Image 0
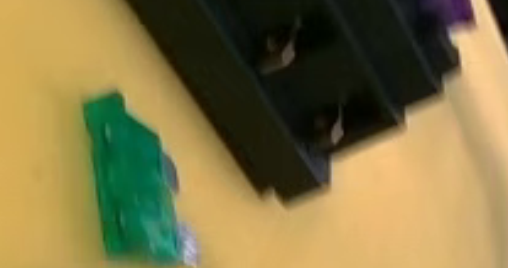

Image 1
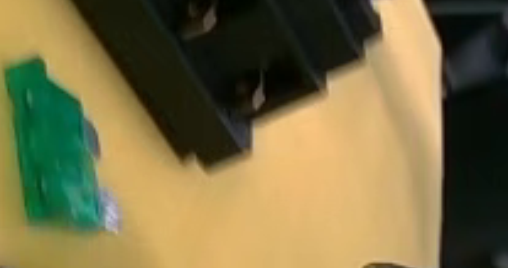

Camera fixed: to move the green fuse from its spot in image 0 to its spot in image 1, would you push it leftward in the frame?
Yes.
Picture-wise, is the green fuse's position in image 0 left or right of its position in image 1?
Right.
